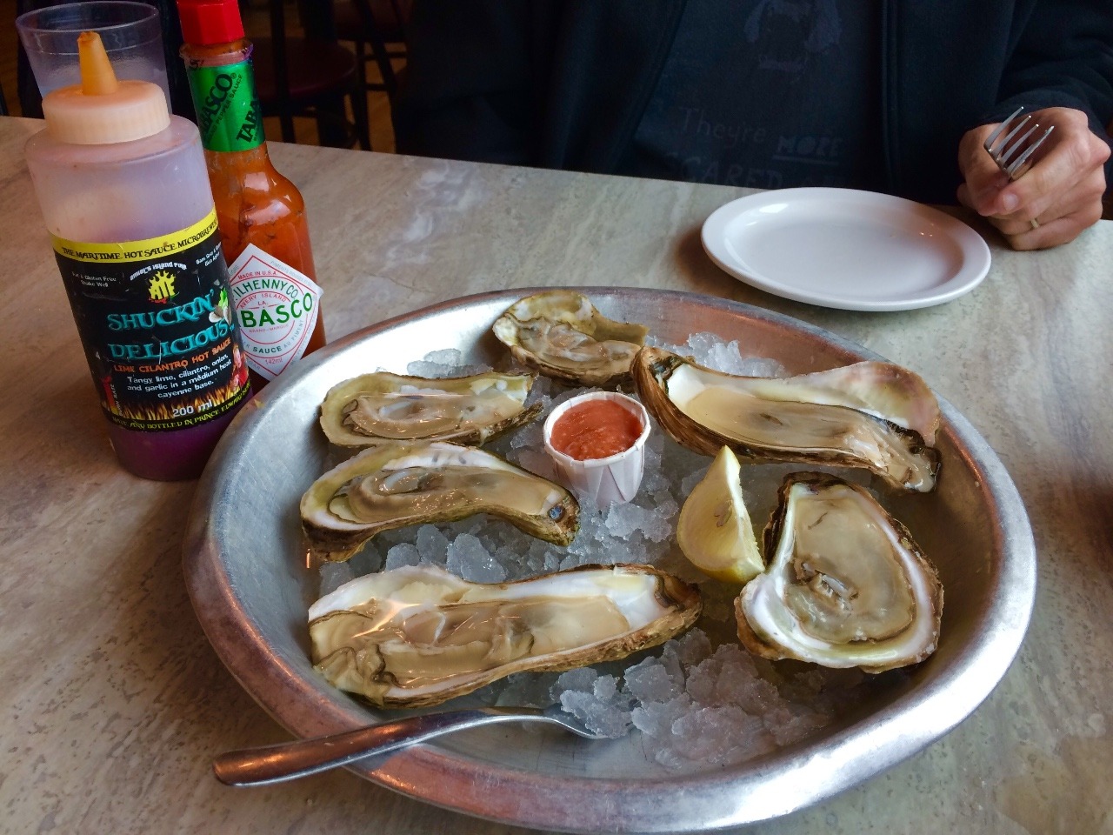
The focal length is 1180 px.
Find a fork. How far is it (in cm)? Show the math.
Pixel: (369, 744)
Endpoints: (213, 771), (600, 735)
Apparent span = √((600 − 213)² + (771 − 735)²) = 389 px
Physical span ≈ 11.3 cm
Distance = focal length × physical span / apparent span = 1180 × 11.3 / 389 = 34.3 cm
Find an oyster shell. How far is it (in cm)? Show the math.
Pixel: (487, 629)
Endpoints: (313, 646), (696, 603)
Apparent span = √((696 − 313)² + (646 − 603)²) = 385 px
Physical span ≈ 13.2 cm
Distance = focal length × physical span / apparent span = 1180 × 13.2 / 385 = 40.5 cm
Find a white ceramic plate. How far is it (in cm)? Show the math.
Pixel: (847, 249)
Endpoints: (704, 233), (988, 264)
Apparent span = √((988 − 704)² + (264 − 233)²) = 286 px
Physical span ≈ 17.0 cm
Distance = focal length × physical span / apparent span = 1180 × 17.0 / 286 = 70.1 cm
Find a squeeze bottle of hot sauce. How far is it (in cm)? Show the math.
Pixel: (142, 266)
Endpoints: (84, 32), (191, 477)
Apparent span = √((191 − 84)² + (477 − 32)²) = 458 px
Physical span ≈ 16.4 cm
Distance = focal length × physical span / apparent span = 1180 × 16.4 / 458 = 42.3 cm
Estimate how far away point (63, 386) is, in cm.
55.7
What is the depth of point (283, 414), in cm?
48.0
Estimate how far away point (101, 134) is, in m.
0.396
